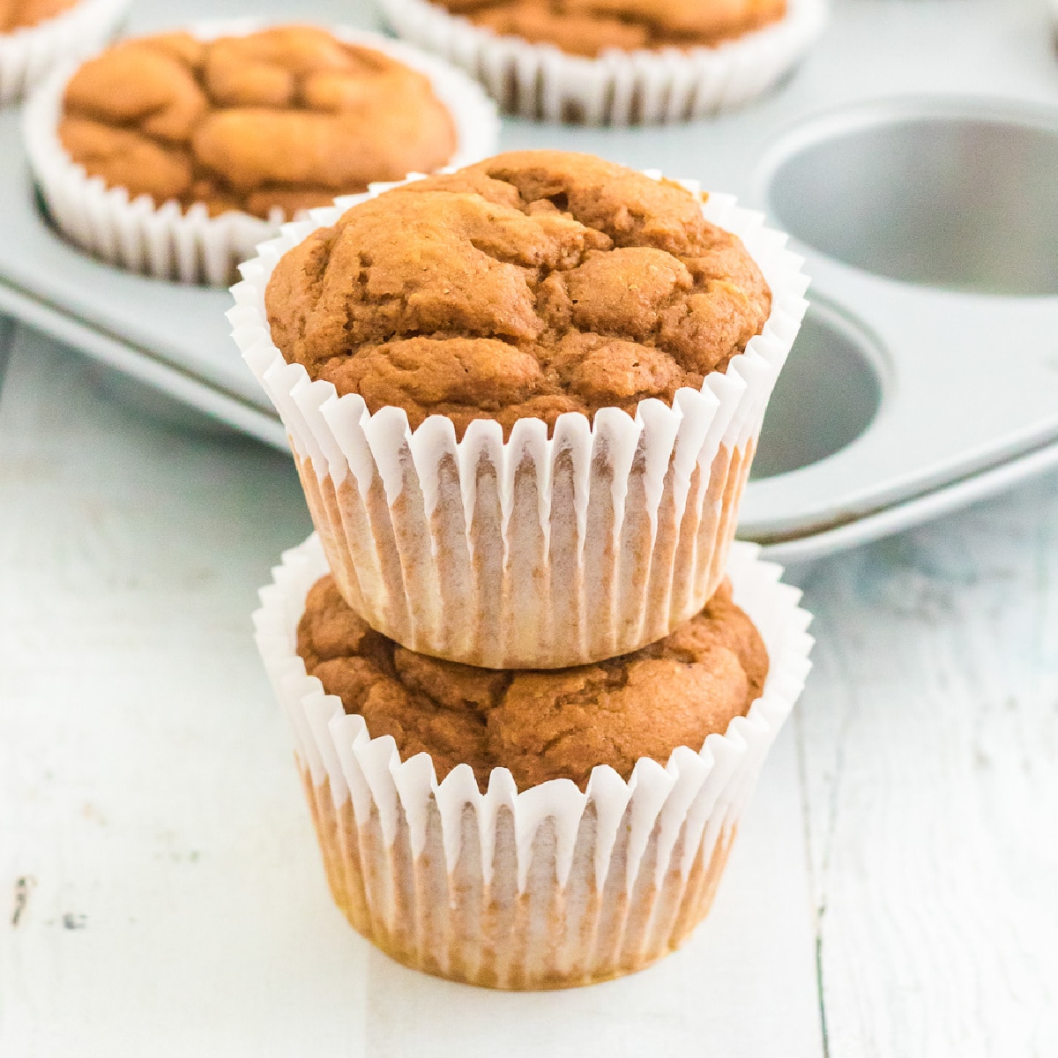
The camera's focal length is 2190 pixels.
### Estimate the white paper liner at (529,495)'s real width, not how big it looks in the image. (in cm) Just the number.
6.1

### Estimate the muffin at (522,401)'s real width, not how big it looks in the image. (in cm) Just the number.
6.1

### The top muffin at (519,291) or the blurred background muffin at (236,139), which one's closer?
top muffin

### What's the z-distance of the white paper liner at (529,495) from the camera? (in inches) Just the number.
10.1

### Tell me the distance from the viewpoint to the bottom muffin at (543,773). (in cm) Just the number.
27.4

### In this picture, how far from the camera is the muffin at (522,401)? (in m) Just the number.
0.255

